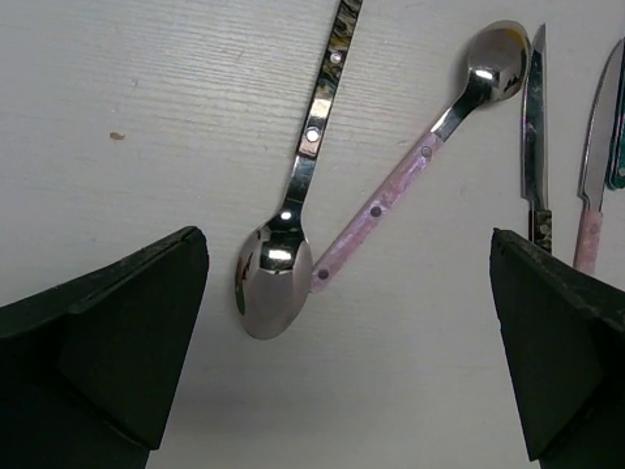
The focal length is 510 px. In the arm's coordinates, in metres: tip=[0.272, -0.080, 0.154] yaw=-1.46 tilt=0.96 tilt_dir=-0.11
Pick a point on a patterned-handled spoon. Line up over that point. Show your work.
Patterned-handled spoon: at (311, 132)
Where the gripper would land: (281, 222)
Gap right in the picture ≈ 0.016 m
Gap up in the picture ≈ 0.050 m
Picture right, in the arm's axes = (cos(yaw), sin(yaw)) = (cos(-1.46), sin(-1.46)) = (0.111, -0.994)
Picture up, in the arm's axes = (-sin(yaw), cos(yaw)) = (0.994, 0.111)
Move = gap right * picture right + gap up * picture up = 0.016 * (0.111, -0.994) + 0.050 * (0.994, 0.111) = (0.051, -0.010) m
New position = tip + move = (0.272, -0.080) + (0.051, -0.010) = (0.323, -0.090) m
Length of the move = sqrt(0.051^2 + (-0.010)^2) = 0.052 m
Lined up before the move (within 0.02 m)? 0.052 >= 0.02, so no
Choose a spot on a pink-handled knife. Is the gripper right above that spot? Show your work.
Pink-handled knife: at (594, 157)
Where the gripper would land: (281, 222)
Gap right in the picture ≈ 0.208 m
Gap up in the picture ≈ 0.041 m
Picture right, in the arm's axes = (cos(yaw), sin(yaw)) = (cos(-1.46), sin(-1.46)) = (0.111, -0.994)
Picture up, in the arm's axes = (-sin(yaw), cos(yaw)) = (0.994, 0.111)
Move = gap right * picture right + gap up * picture up = 0.208 * (0.111, -0.994) + 0.041 * (0.994, 0.111) = (0.064, -0.202) m
New position = tip + move = (0.272, -0.080) + (0.064, -0.202) = (0.336, -0.282) m
Length of the move = sqrt(0.064^2 + (-0.202)^2) = 0.212 m
Lined up (within 0.02 m)? 0.212 >= 0.02, so no
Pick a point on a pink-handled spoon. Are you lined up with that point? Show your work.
Pink-handled spoon: at (412, 162)
Where the gripper would land: (281, 222)
Gap right in the picture ≈ 0.077 m
Gap up in the picture ≈ 0.035 m
Picture right, in the arm's axes = (cos(yaw), sin(yaw)) = (cos(-1.46), sin(-1.46)) = (0.111, -0.994)
Picture up, in the arm's axes = (-sin(yaw), cos(yaw)) = (0.994, 0.111)
Move = gap right * picture right + gap up * picture up = 0.077 * (0.111, -0.994) + 0.035 * (0.994, 0.111) = (0.043, -0.073) m
New position = tip + move = (0.272, -0.080) + (0.043, -0.073) = (0.315, -0.153) m
Length of the move = sqrt(0.043^2 + (-0.073)^2) = 0.085 m
Lined up (within 0.02 m)? 0.085 >= 0.02, so no
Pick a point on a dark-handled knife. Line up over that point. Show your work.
Dark-handled knife: at (535, 127)
Where the gripper would land: (281, 222)
Gap right in the picture ≈ 0.163 m
Gap up in the picture ≈ 0.059 m
Picture right, in the arm's axes = (cos(yaw), sin(yaw)) = (cos(-1.46), sin(-1.46)) = (0.111, -0.994)
Picture up, in the arm's axes = (-sin(yaw), cos(yaw)) = (0.994, 0.111)
Move = gap right * picture right + gap up * picture up = 0.163 * (0.111, -0.994) + 0.059 * (0.994, 0.111) = (0.077, -0.155) m
New position = tip + move = (0.272, -0.080) + (0.077, -0.155) = (0.349, -0.235) m
Length of the move = sqrt(0.077^2 + (-0.155)^2) = 0.173 m
Lined up before the move (within 0.02 m)? 0.173 >= 0.02, so no
